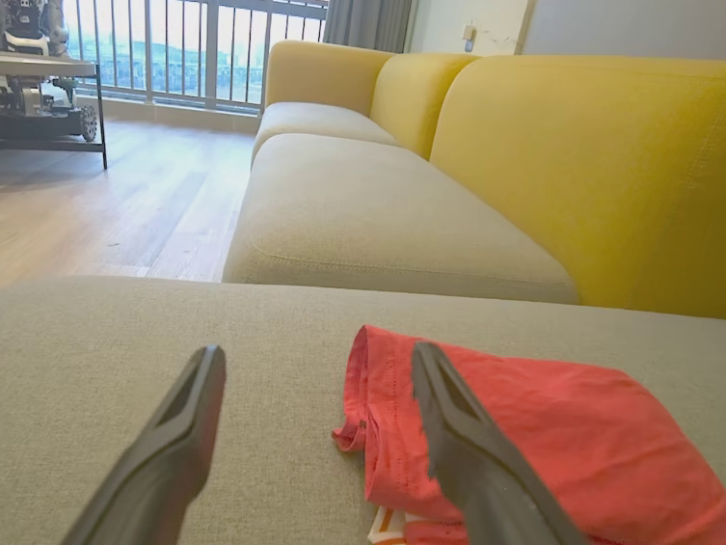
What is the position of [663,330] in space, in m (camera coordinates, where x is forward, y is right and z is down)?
(0.541, 0.330, 0.065)

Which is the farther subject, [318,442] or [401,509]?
[318,442]

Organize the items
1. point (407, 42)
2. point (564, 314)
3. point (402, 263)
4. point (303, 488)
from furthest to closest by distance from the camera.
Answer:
point (407, 42) > point (402, 263) > point (564, 314) > point (303, 488)

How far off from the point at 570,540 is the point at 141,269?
141.3cm

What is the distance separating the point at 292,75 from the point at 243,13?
1.23 m

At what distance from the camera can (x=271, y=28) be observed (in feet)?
12.13

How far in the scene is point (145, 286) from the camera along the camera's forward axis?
46.3 centimetres

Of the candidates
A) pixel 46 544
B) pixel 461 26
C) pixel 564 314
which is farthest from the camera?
pixel 461 26

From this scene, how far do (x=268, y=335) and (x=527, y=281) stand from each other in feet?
1.66

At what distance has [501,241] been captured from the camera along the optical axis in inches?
33.31

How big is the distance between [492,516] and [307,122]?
6.388ft

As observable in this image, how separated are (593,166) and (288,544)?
33.34 inches

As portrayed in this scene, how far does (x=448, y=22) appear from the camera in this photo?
2726 mm

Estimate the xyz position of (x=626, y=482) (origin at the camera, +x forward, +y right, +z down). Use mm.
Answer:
(257, 143, 114)

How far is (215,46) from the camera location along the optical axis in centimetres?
368.0

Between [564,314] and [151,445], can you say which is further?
[564,314]

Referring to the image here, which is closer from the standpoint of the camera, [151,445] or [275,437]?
[151,445]

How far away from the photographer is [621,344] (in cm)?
48.1

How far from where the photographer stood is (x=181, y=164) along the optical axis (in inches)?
99.02

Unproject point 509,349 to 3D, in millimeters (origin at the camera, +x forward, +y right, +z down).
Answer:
(430, 130, 70)

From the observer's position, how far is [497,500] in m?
0.07

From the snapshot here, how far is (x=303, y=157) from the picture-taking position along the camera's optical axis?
3.964 ft

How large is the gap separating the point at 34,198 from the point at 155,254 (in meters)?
0.71
